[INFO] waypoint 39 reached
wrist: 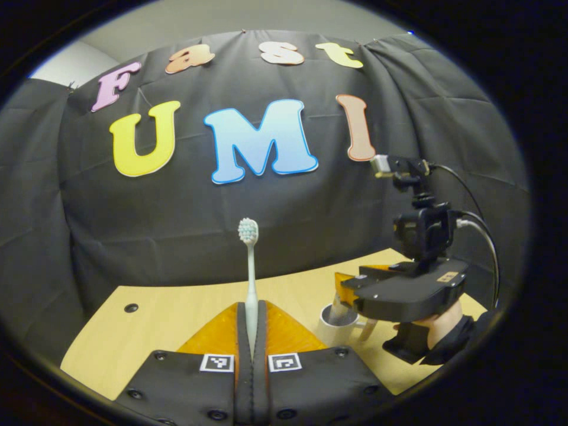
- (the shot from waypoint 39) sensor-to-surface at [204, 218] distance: 66.6 centimeters
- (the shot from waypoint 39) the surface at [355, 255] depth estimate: 82.2 centimeters
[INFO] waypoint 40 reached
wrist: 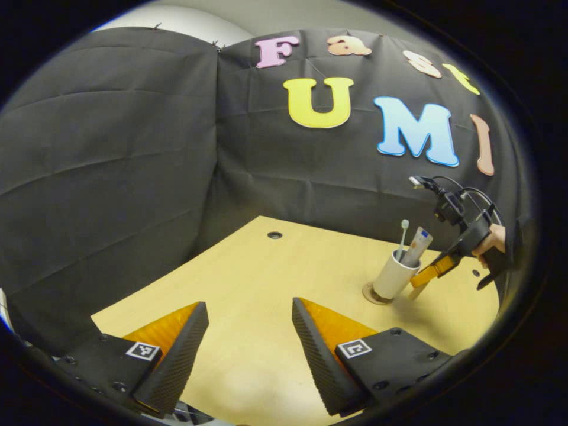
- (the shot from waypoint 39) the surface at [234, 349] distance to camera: 6.8 centimeters
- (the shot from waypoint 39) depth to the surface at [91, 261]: 55.3 centimeters
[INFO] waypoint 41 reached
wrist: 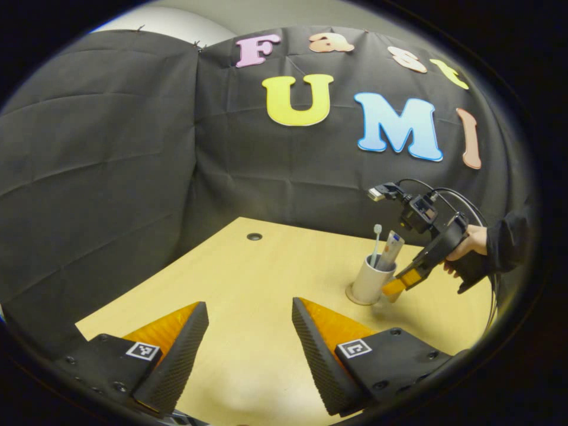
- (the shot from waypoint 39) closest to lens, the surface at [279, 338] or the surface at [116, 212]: The surface at [279, 338]
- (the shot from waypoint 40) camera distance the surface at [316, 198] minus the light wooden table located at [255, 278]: 41.7 centimeters
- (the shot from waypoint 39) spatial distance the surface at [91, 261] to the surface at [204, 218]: 72.9 centimeters
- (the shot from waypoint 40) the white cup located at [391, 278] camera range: 39.3 centimeters
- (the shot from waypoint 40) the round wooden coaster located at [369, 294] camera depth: 44.5 centimeters
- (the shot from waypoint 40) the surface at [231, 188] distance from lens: 111.1 centimeters
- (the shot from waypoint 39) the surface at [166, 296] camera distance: 51.1 centimeters
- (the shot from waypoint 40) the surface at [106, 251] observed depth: 54.7 centimeters
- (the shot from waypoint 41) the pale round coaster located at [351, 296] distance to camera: 44.1 centimeters
